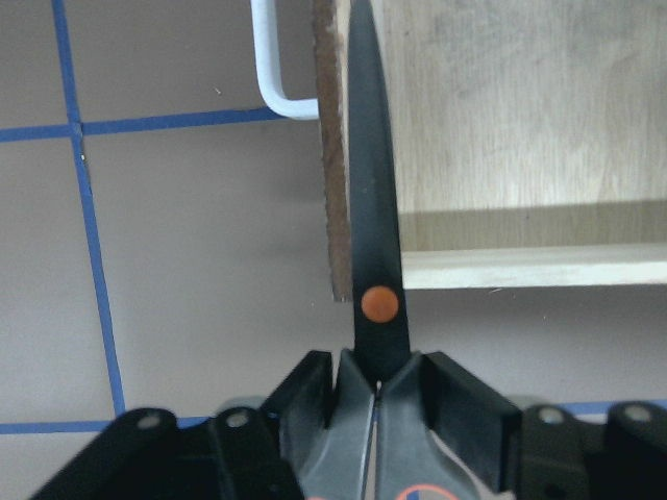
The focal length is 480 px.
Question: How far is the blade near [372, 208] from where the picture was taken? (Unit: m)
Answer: Roughly 0.140 m.

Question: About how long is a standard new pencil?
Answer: About 19 centimetres

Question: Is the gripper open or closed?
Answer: The gripper is closed, with its fingertips together.

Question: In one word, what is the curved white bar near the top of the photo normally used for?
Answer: Pulling

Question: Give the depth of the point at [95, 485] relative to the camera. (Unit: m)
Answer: Looks like 0.083 m.

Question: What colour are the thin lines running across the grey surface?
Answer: Blue

